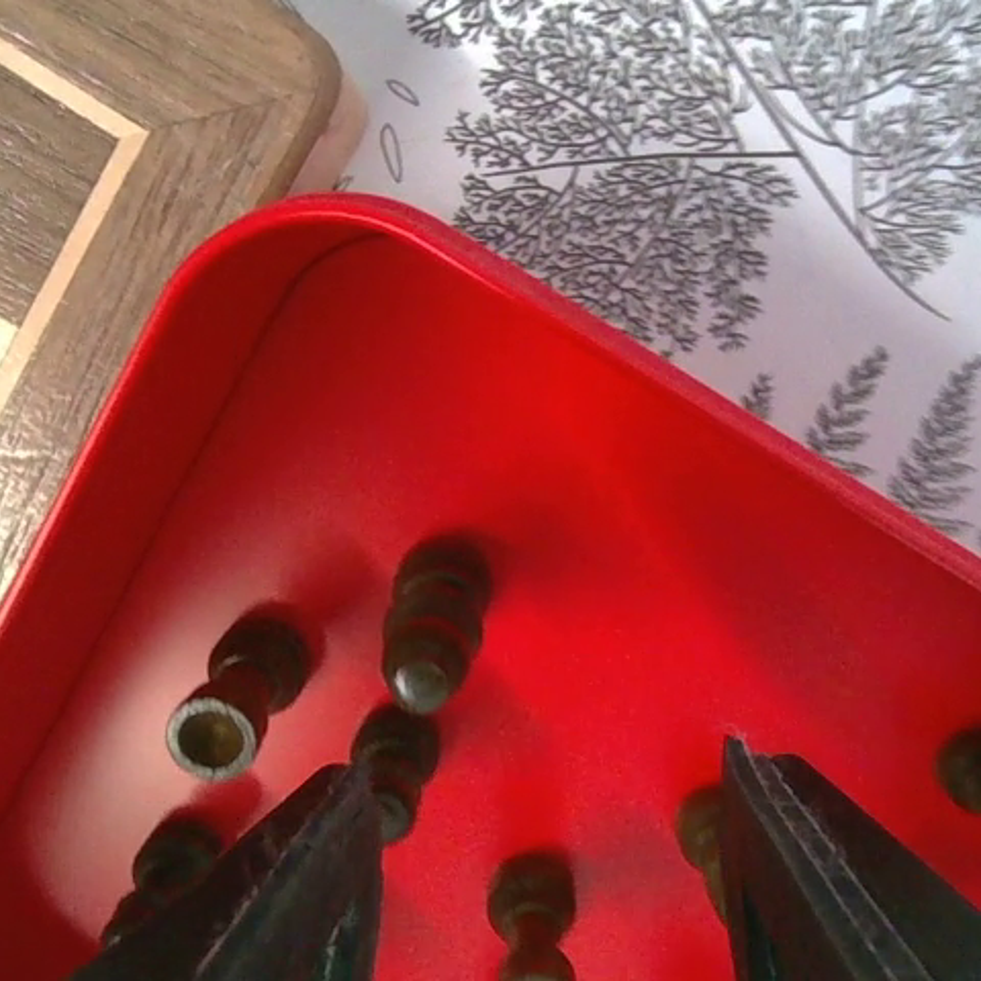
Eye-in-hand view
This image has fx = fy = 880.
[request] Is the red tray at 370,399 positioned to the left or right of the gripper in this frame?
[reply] Left.
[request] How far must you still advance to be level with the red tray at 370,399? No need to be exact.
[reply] Around 7 centimeters.
